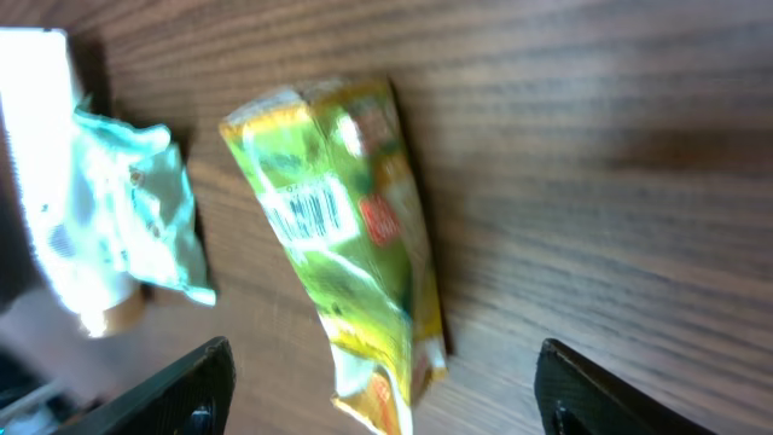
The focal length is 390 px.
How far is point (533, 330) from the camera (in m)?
0.155
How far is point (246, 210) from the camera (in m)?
0.220
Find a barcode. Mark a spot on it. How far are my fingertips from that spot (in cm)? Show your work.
Where the fingertips would meet: at (382, 359), depth: about 9.5 cm
Barcode: at (309, 213), depth: about 12.2 cm
Forward = object depth - fingertip depth = 12.2 - 9.5 = 2.7 cm
Right of the fingertips: about -2.3 cm
Down from the fingertips: about -3.6 cm
Total distance = sqrt(forward^2 + right^2 + down^2) = sqrt(2.7^2 + (-2.3)^2 + (-3.6)^2) = 5.1 cm
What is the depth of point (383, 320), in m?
0.132
